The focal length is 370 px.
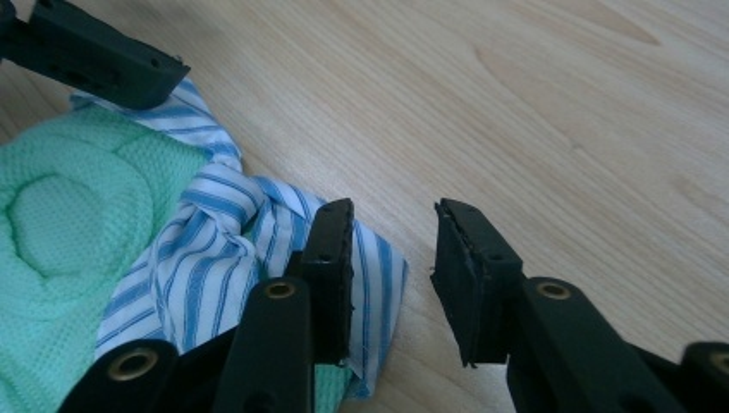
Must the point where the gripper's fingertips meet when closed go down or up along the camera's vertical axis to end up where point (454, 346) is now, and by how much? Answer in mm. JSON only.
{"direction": "down", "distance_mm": 37}

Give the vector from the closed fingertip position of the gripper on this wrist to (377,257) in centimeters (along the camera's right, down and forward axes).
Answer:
(-0.5, 0.7, 0.3)

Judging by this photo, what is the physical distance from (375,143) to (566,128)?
0.074m

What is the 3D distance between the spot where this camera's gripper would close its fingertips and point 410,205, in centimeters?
2.9

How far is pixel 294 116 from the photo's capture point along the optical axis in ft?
0.510

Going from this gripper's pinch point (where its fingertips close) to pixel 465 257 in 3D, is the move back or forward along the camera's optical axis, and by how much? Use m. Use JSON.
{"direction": "back", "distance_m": 0.031}

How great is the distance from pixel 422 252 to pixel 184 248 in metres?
0.079

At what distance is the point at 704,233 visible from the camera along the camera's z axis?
0.127 metres

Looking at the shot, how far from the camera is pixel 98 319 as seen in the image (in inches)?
5.02

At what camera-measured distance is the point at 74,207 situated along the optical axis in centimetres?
13.6

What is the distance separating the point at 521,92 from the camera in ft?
0.494

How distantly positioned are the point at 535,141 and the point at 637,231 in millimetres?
46

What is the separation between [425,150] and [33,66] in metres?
0.130

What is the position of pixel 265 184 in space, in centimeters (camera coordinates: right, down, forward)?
(-3.4, -0.8, 13.0)

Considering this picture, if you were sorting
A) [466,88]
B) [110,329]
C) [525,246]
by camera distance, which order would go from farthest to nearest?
[466,88], [525,246], [110,329]

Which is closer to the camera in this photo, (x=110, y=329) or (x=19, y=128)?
(x=110, y=329)

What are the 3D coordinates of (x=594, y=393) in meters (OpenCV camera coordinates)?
(0.030, 0.024, 0.048)

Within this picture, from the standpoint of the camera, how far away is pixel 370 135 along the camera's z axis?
15.0 cm

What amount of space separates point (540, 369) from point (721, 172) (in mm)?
127

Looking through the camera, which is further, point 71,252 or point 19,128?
point 19,128

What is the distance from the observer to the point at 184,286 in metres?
0.110

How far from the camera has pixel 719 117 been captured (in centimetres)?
14.0

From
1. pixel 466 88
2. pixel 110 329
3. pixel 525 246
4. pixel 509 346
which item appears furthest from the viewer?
pixel 466 88

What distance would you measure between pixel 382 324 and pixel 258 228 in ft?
0.162

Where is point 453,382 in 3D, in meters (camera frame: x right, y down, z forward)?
(0.028, 0.055, 0.117)

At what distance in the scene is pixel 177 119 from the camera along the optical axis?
14.0 cm
